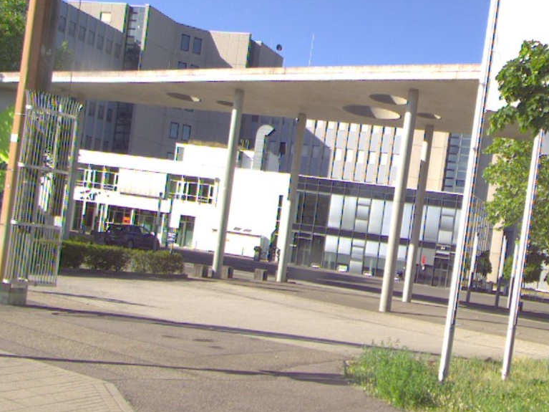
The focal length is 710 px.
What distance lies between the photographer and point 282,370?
9115mm

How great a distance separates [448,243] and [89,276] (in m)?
40.9

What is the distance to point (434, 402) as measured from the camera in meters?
7.39

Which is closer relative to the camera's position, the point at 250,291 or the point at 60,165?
the point at 60,165

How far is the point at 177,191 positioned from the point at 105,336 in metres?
61.4

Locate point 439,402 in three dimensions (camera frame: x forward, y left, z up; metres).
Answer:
(7.83, -1.90, -2.17)

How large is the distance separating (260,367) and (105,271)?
1786 centimetres

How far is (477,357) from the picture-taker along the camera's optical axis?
14.1m

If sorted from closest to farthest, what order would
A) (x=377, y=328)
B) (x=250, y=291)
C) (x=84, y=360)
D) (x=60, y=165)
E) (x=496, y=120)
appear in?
(x=496, y=120), (x=84, y=360), (x=60, y=165), (x=377, y=328), (x=250, y=291)

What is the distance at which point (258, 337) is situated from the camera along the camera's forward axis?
12380 mm

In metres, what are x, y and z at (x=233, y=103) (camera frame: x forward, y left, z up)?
(34.20, 1.74, 4.50)

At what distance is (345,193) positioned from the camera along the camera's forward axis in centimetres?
6415

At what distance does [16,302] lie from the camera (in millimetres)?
12748

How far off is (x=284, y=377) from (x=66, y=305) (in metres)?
6.95

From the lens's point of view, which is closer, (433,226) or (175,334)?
(175,334)

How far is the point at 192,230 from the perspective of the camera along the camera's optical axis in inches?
3155

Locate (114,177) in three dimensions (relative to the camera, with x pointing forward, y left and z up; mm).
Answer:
(74665, 15495, 2529)

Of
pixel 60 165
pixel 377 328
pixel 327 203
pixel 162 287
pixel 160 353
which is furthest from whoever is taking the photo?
pixel 327 203

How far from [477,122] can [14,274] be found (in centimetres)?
789

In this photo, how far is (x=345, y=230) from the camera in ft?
209

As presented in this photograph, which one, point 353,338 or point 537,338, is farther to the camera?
point 537,338

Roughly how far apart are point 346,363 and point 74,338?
374cm

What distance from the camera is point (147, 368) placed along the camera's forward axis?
831cm
